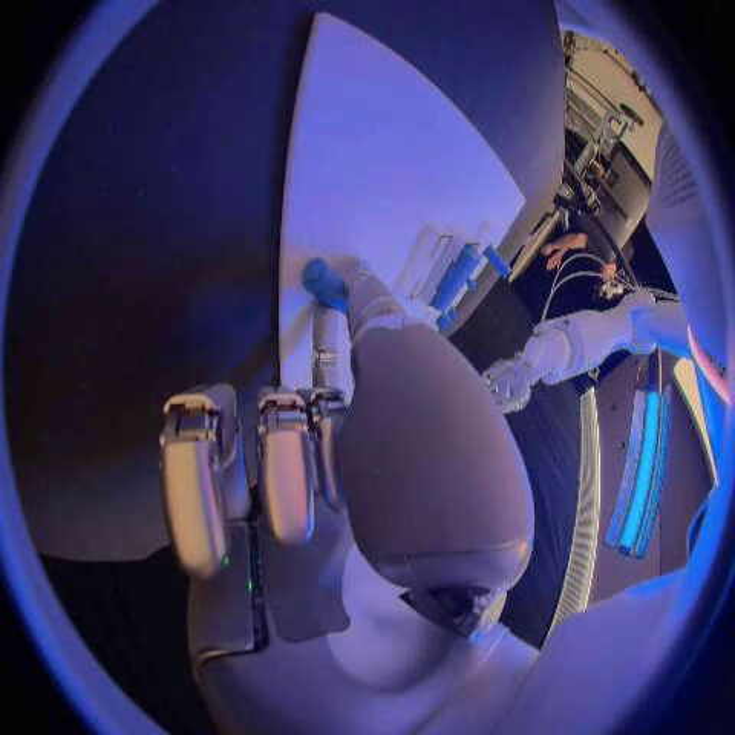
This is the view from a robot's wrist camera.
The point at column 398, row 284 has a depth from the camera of 172 millimetres.
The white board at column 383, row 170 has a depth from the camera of 82 millimetres.
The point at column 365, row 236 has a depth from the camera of 108 millimetres.
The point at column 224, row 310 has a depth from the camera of 82 millimetres.
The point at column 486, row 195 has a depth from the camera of 155 millimetres.
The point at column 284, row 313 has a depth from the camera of 107 millimetres.
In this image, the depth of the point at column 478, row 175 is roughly 126 millimetres.
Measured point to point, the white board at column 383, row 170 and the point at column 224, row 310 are 93 millimetres apart.
